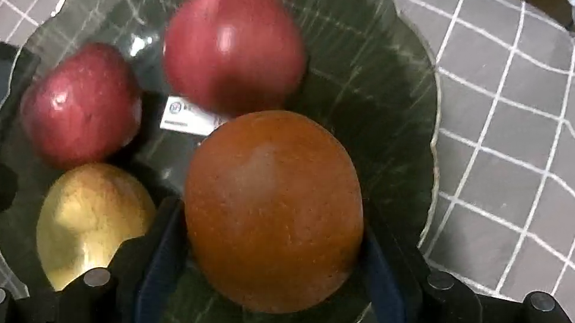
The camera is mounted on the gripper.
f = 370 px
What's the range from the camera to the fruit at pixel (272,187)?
The camera is separated from the fruit at pixel (272,187) by 8.8 centimetres.
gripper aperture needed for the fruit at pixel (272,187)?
Width-wise, the fruit at pixel (272,187) comes in at 4.8 centimetres.
